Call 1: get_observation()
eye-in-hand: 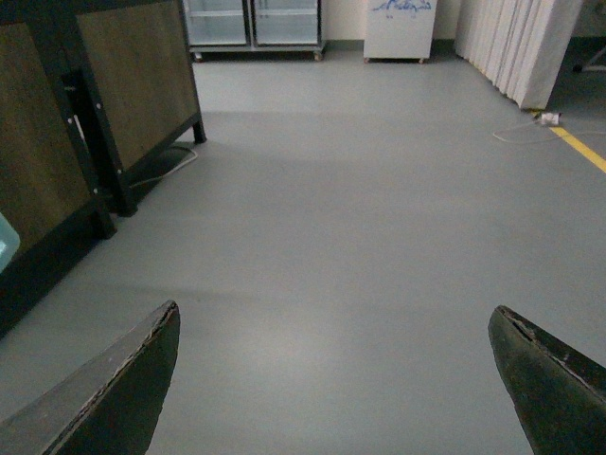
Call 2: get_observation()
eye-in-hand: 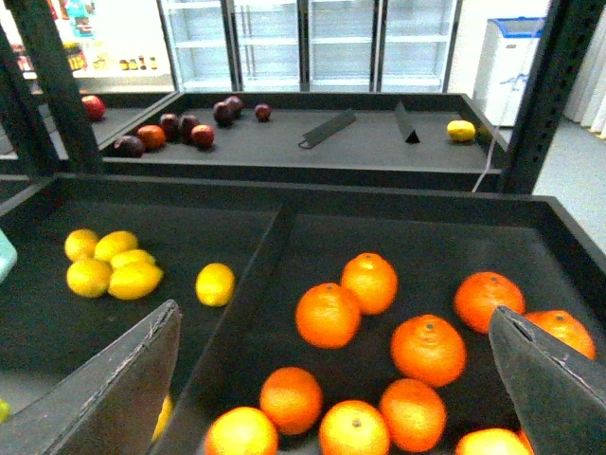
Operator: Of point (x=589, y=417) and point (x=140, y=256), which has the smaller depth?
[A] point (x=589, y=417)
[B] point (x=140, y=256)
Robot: A
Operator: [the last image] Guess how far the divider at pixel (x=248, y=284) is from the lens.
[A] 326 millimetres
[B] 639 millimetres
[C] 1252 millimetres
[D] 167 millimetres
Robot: B
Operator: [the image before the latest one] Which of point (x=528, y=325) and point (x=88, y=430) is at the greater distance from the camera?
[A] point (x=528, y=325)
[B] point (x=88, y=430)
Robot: A
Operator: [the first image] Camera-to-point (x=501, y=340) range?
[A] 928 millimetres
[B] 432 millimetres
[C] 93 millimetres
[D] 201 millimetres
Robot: C
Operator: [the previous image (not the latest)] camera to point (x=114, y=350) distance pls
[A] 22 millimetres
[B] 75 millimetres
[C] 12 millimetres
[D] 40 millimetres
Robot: B
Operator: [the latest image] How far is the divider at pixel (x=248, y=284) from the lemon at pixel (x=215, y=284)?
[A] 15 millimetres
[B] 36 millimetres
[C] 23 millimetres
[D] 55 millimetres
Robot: D
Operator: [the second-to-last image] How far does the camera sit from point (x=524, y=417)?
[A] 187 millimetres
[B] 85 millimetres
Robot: B
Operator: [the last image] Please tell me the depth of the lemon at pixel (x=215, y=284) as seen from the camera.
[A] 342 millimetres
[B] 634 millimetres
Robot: B
